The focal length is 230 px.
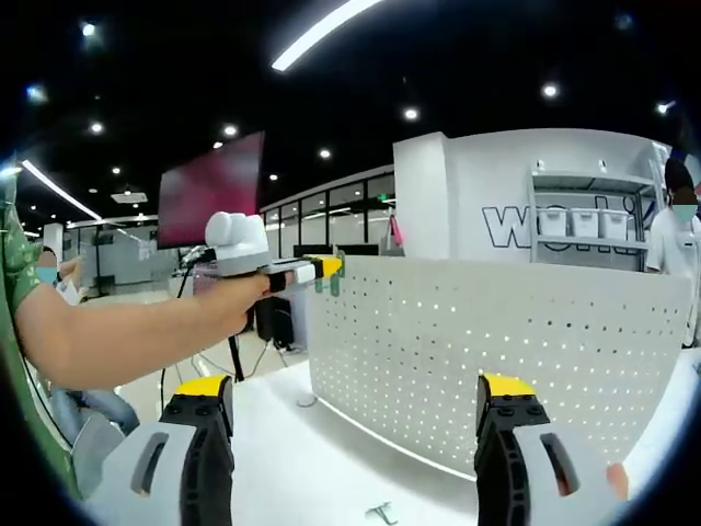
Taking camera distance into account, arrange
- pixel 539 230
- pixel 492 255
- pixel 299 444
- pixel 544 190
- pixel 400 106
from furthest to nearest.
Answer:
pixel 400 106 > pixel 492 255 > pixel 544 190 > pixel 539 230 > pixel 299 444

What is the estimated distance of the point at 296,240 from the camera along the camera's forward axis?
5.292 m

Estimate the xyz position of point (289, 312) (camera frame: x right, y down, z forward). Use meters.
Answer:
(-0.750, 0.482, 2.592)

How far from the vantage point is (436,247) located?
2497 millimetres

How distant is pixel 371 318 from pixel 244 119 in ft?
11.288

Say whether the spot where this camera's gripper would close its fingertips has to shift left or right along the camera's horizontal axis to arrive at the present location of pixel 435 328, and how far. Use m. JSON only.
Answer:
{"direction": "right", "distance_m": 0.099}

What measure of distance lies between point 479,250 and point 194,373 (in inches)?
134.48

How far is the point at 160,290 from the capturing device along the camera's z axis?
4.006 metres

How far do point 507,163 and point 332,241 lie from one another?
365.5 centimetres

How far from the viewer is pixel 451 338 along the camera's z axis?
279 mm

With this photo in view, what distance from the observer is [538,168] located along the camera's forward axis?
4.452 feet

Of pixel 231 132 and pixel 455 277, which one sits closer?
pixel 455 277

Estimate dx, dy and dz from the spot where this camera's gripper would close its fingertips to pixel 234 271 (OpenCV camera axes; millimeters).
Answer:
(-147, -56, 111)

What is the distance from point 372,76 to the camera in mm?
1933

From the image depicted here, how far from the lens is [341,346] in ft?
1.455

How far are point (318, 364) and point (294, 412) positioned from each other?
5.60 inches

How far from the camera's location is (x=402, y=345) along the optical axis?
1.109ft

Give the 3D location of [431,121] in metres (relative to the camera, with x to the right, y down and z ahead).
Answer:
(1.063, -2.085, 2.594)

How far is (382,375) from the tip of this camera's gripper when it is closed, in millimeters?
276

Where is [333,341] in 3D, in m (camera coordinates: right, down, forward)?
(-0.043, 0.144, 0.460)

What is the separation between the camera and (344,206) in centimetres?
457.1

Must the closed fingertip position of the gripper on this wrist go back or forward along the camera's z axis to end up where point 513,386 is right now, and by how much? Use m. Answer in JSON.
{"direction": "back", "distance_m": 0.047}

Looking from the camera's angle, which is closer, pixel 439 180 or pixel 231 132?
pixel 439 180

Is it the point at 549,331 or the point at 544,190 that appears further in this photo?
the point at 544,190

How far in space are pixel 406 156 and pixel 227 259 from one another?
2929mm

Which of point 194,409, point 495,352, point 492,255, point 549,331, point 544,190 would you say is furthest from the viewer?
point 492,255

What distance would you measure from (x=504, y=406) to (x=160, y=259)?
6.127m
